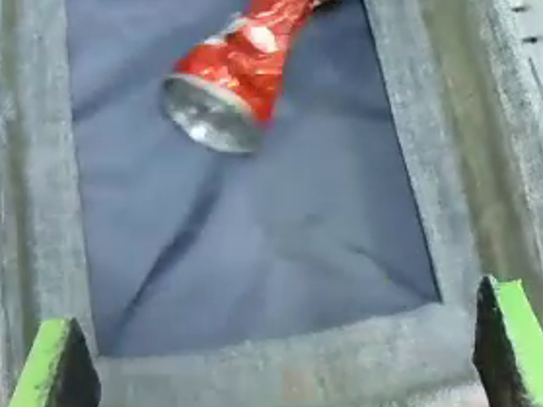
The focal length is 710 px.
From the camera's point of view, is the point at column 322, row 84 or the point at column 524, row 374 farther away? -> the point at column 322, row 84
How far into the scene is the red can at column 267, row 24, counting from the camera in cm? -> Maybe 31.5 cm.
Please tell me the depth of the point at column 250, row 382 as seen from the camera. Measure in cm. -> That's 30.2 cm.
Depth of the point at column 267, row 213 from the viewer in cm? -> It's roughly 32.9 cm from the lens.
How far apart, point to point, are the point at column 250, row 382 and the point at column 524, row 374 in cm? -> They're about 20.1 cm apart.
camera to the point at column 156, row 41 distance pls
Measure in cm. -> That's 34.6 cm.
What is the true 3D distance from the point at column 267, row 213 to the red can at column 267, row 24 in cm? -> Roughly 8.7 cm in a straight line.
